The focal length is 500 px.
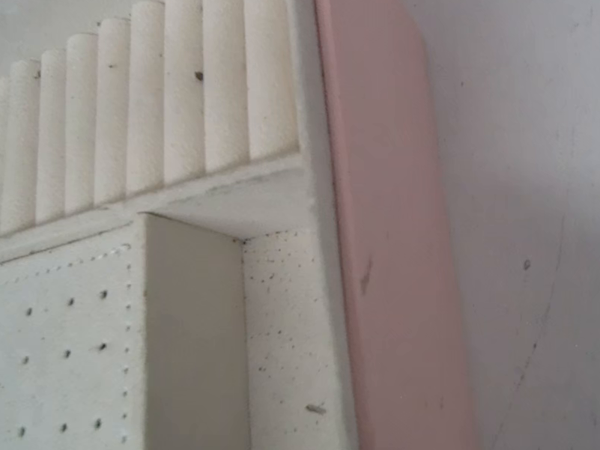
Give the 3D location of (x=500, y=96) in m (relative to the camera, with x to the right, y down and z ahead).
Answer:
(0.068, -0.040, 0.161)

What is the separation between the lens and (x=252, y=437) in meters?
0.135

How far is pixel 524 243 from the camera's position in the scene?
15.1 cm

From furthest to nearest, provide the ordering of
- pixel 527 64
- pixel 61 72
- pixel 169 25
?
pixel 527 64
pixel 61 72
pixel 169 25

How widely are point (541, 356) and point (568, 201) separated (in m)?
0.044

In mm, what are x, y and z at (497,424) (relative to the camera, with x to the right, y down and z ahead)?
(60, 56, 150)

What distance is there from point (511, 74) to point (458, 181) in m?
0.038

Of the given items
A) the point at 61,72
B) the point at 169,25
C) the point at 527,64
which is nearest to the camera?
the point at 169,25

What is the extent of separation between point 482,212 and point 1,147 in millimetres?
144

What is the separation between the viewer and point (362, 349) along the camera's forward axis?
3.22 inches

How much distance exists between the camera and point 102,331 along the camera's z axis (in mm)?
122

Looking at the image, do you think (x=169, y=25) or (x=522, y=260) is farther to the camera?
(x=522, y=260)

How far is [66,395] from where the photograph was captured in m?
0.124

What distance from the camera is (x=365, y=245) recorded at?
0.091 metres

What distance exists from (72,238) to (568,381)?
140 mm

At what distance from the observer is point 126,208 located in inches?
4.76

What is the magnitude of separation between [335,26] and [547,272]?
3.97 inches

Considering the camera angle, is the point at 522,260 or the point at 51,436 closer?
the point at 51,436

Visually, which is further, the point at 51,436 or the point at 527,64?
the point at 527,64

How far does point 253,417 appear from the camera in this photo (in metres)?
0.135

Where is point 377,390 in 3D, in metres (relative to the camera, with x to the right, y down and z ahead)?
(0.014, 0.026, 0.084)

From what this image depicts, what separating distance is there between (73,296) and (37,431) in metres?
0.030

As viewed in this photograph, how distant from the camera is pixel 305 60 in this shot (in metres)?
0.089
